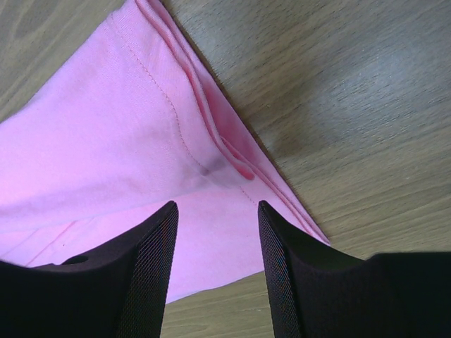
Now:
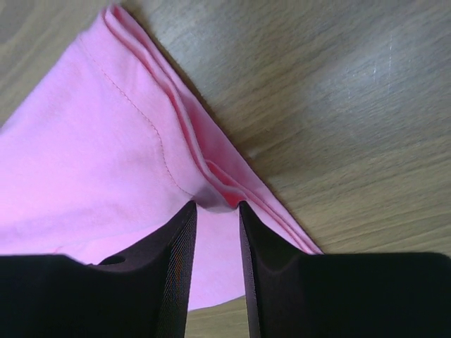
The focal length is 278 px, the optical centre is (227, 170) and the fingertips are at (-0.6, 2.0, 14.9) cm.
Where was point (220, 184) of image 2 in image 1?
[231, 158]
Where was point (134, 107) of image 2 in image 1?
[155, 83]
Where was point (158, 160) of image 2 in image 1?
[173, 133]
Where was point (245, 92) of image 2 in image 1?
[248, 70]
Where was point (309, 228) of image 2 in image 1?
[309, 205]
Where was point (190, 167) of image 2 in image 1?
[205, 139]
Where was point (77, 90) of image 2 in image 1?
[103, 66]
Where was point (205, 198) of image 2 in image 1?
[216, 170]
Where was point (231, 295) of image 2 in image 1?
[233, 277]
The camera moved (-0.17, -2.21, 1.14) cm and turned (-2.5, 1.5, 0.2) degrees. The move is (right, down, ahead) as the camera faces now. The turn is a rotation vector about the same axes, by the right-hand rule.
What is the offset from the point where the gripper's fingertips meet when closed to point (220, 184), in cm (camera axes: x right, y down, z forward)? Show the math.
Match in image 1: (231, 158)
Lens distortion: small
Corrected for the turn = (231, 158) rotated by (2.5, -1.5, -0.2) degrees = (224, 146)
Parallax in y = 146 - 184 = -38 px
Pixels from centre = 146 - 170 = -24 px
Depth = (focal length * move down - pixels from centre * move ahead) / parallax = (278 * (-2.21) - (-24) * 1.14) / (-38) = (-614.38 - (-27.36)) / (-38) = -587.02 / (-38) = 15.4 cm
Right of the camera = (x - centre x) * depth / focal length = (220 - 227) * 15.4 / 278 = -0.4 cm
Down from the camera = (y - centre y) * depth / focal length = (184 - 170) * 15.4 / 278 = 0.8 cm
From the fingertips = (right, down, depth) - fingertips = (-0.4, 0.8, 15.4) - (-0.6, 2.0, 14.9) = (0.2, -1.2, 0.5) cm
Between the fingers? maybe
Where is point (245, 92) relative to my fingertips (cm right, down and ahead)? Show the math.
Match in image 1: (248, 70)
Lens distortion: small
Corrected for the turn = (248, 70) rotated by (2.5, -1.5, -0.2) degrees = (241, 56)
Parallax in y = 56 - 92 = -36 px
Pixels from centre = 56 - 170 = -114 px
Depth = (focal length * move down - pixels from centre * move ahead) / parallax = (278 * (-2.21) - (-114) * 1.14) / (-36) = (-614.38 - (-129.96)) / (-36) = -484.42 / (-36) = 13.5 cm
Right of the camera = (x - centre x) * depth / focal length = (245 - 227) * 13.5 / 278 = 0.9 cm
Down from the camera = (y - centre y) * depth / focal length = (92 - 170) * 13.5 / 278 = -3.8 cm
From the fingertips = (right, down, depth) - fingertips = (0.9, -3.8, 13.5) - (-0.6, 2.0, 14.9) = (1.5, -5.8, -1.4) cm
Between the fingers? no
